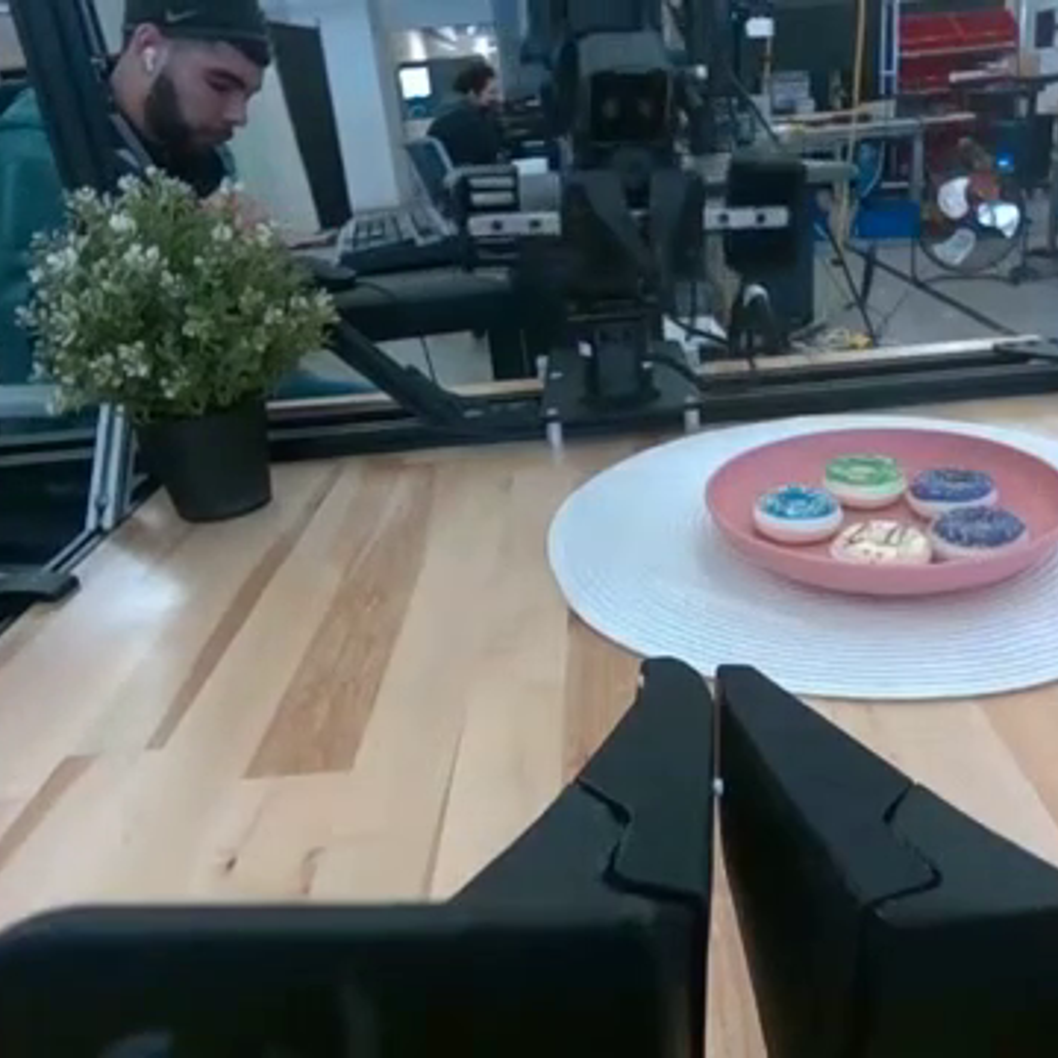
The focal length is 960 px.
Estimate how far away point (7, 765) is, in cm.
41.1
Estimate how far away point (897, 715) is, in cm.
39.4
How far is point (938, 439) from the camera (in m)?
0.594
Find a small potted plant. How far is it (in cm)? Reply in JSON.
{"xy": [180, 312], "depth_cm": 55.6}
